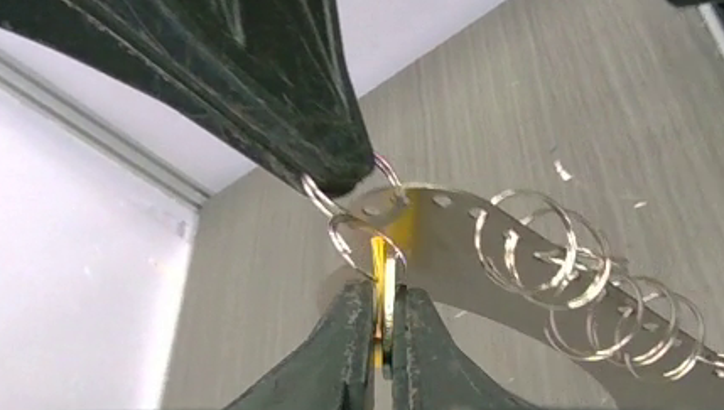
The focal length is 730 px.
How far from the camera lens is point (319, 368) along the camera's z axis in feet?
0.322

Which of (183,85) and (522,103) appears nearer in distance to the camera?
(183,85)

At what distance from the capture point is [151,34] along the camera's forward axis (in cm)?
14.4

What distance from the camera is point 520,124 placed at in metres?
0.691

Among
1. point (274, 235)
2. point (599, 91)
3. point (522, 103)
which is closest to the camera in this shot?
point (599, 91)

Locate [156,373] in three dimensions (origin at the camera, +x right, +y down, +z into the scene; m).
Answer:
(-0.257, 0.212, 0.924)

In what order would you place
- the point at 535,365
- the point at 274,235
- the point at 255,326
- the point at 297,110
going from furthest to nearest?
the point at 274,235 → the point at 255,326 → the point at 535,365 → the point at 297,110

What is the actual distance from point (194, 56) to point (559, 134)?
1.795 ft

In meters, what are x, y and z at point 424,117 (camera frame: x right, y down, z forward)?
(0.071, -0.097, 0.810)

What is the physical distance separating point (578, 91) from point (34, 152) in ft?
2.222

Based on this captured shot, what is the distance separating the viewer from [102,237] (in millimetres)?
972

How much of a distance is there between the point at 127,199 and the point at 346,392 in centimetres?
99.8

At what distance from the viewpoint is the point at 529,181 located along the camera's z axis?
0.643m

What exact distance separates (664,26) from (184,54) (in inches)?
22.94

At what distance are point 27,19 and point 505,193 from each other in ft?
1.776

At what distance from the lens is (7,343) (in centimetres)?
80.8

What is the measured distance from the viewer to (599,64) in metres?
0.658

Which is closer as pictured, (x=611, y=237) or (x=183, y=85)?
(x=183, y=85)

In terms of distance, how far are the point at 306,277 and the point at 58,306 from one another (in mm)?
310

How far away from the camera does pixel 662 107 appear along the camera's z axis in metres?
0.582

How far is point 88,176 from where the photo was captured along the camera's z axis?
39.15 inches

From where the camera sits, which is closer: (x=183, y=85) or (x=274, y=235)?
(x=183, y=85)

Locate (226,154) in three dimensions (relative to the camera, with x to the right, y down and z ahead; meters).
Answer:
(-0.190, -0.072, 1.050)
